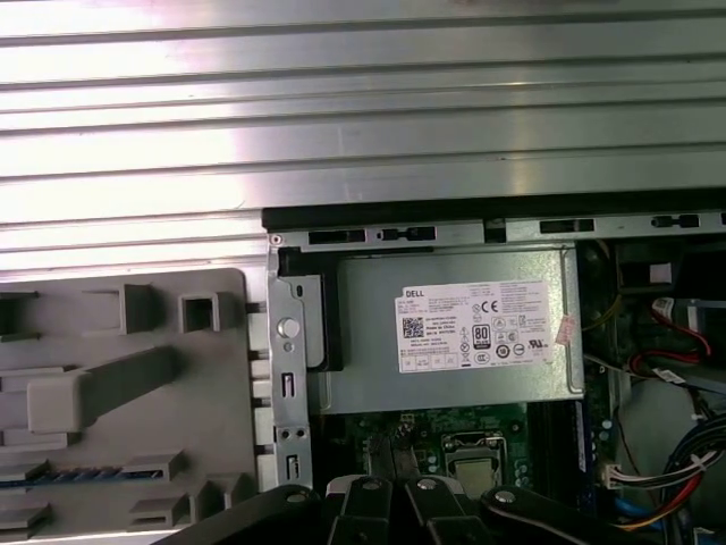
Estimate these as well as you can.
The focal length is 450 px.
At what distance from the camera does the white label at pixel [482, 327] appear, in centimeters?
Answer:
22.4 cm.
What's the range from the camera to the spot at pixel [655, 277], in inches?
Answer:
9.1 in.
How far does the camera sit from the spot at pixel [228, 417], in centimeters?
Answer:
37.0 cm.
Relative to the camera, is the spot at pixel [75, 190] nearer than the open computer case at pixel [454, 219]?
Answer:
No.
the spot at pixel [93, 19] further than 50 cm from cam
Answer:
No.
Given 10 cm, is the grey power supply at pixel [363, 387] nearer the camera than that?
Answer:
No.
